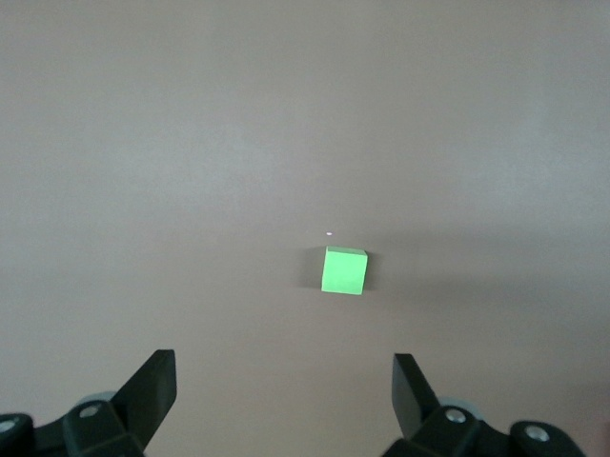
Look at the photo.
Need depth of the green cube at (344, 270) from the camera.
544 millimeters
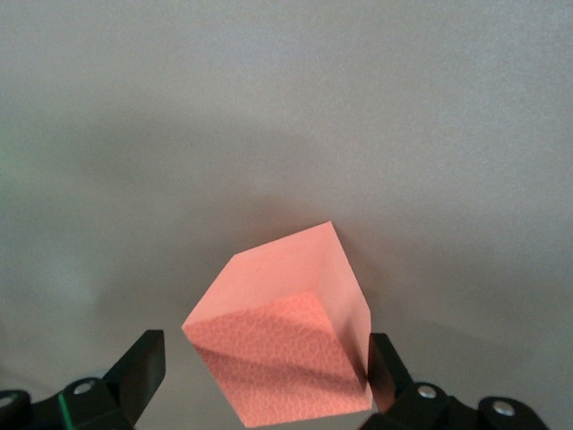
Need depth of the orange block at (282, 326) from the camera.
126 millimeters
